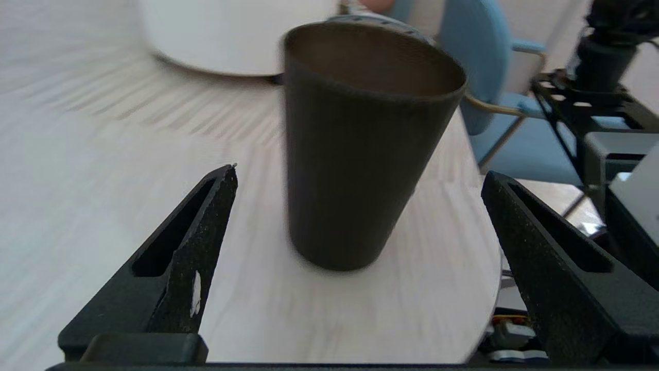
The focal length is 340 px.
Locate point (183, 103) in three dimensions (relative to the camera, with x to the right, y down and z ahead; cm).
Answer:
(-15.3, -8.8, 34.7)

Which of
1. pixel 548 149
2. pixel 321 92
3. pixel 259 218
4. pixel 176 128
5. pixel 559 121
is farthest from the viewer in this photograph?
pixel 548 149

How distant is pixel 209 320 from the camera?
0.173 meters

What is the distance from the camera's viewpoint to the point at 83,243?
20.1 centimetres

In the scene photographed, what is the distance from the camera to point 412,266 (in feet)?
0.704

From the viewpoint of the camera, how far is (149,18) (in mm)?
341

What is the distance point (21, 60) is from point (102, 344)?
475 mm

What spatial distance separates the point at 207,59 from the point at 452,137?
0.855ft

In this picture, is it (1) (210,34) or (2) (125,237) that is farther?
(1) (210,34)

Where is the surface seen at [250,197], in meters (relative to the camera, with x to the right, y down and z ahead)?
(-0.059, 0.007, 0.248)

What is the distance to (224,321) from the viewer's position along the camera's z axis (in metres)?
0.173

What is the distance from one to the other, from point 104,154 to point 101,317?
9.80 inches

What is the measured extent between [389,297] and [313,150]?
0.102m

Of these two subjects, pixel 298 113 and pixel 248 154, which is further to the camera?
pixel 248 154

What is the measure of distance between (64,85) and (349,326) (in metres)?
0.382

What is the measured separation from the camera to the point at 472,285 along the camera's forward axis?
208mm

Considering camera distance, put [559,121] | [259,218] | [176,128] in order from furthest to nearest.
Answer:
[559,121] → [176,128] → [259,218]

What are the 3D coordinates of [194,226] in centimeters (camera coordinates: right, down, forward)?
(-3.9, 1.1, 9.6)

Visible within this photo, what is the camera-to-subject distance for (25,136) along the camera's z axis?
0.278 m

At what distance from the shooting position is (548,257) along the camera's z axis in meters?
0.089

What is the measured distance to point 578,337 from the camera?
0.077 metres

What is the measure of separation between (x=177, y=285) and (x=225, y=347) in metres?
0.099

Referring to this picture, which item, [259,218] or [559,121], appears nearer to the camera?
[259,218]
